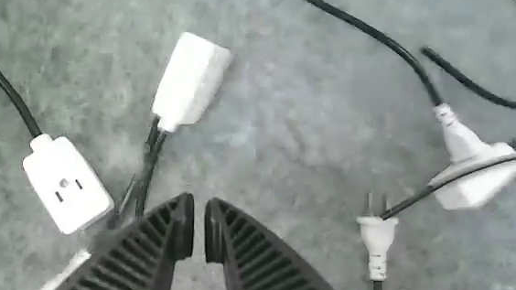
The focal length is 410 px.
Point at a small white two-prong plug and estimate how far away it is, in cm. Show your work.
Position in the image: (379, 230)
Endpoints: (361, 234), (392, 241)
Size in pixels = sqrt((392 - 361)**2 + (241 - 234)**2) = 32 px
Real size ~ 1.9 cm
Distance = focal length * real size / size in pixels = 410 * 1.9 / 32 = 24.3 cm
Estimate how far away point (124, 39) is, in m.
0.263
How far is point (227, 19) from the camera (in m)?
0.276
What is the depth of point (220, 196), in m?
0.254
